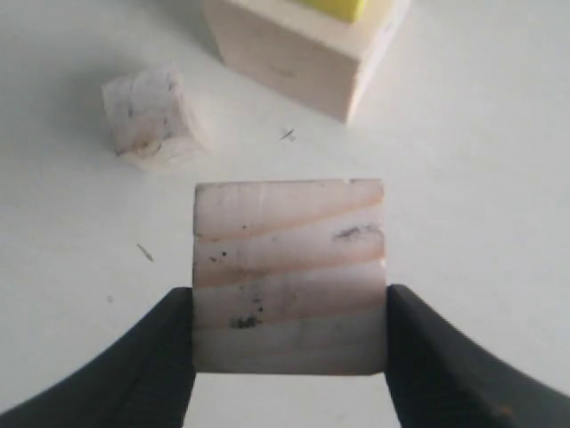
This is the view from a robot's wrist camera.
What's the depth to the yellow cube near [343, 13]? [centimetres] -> 17
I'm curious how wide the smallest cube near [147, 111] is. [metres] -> 0.04
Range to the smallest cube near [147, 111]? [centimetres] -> 22
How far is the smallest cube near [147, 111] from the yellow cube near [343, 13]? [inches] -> 4
